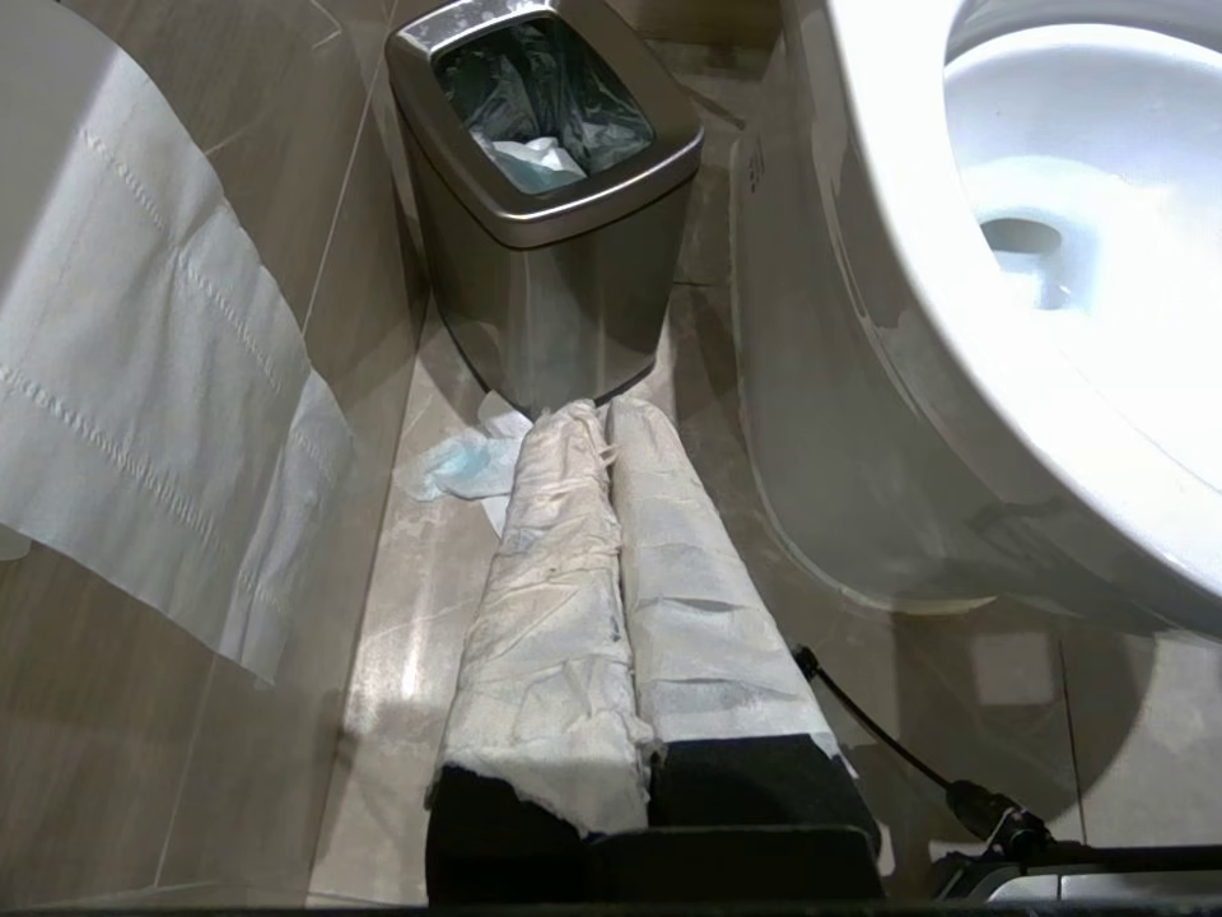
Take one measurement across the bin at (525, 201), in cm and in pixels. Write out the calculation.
Physical span ≈ 22.2 cm
Opposite edges: (421, 223), (696, 167)
Apparent span = √((696 - 421)² + (223 - 167)²) = 281 px
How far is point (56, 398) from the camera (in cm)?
16.1
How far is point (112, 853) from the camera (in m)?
0.375
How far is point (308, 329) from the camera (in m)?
0.549
